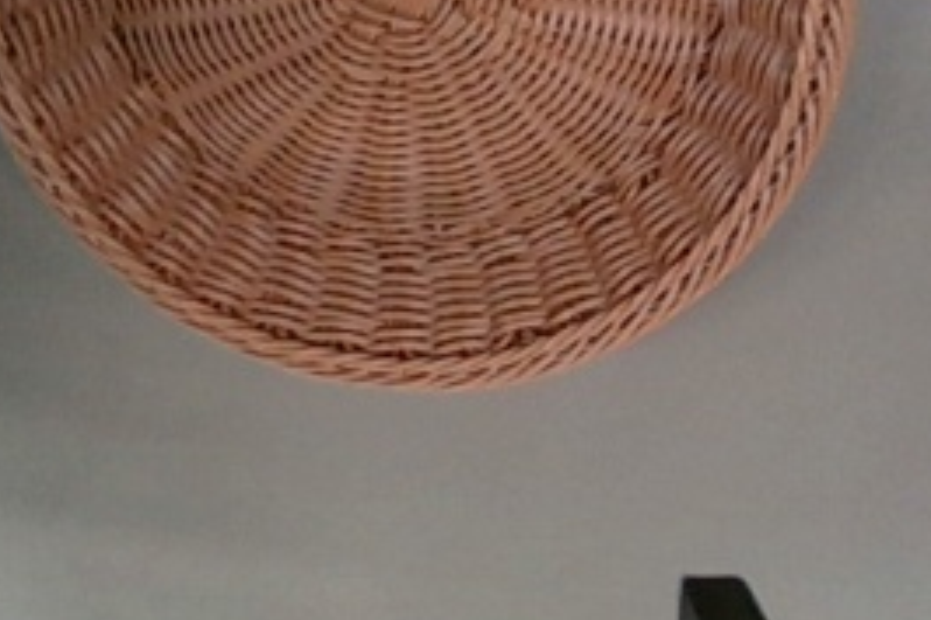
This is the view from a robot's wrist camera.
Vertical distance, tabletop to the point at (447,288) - 1.2 inches
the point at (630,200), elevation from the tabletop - 1.0 inches
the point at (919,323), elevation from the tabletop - 0.0 inches
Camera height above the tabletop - 18.6 inches
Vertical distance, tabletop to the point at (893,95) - 0.0 inches
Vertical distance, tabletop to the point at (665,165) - 1.0 inches
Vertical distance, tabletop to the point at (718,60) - 0.9 inches
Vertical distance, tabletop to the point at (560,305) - 1.8 inches
